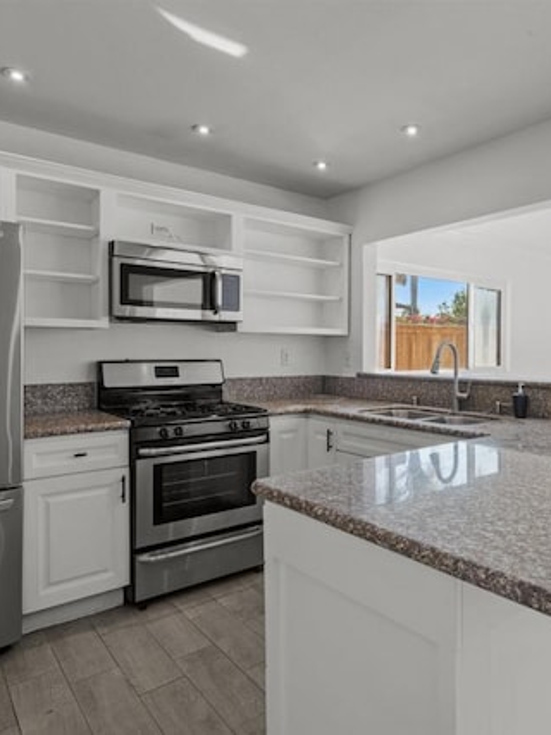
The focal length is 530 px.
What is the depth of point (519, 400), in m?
2.850
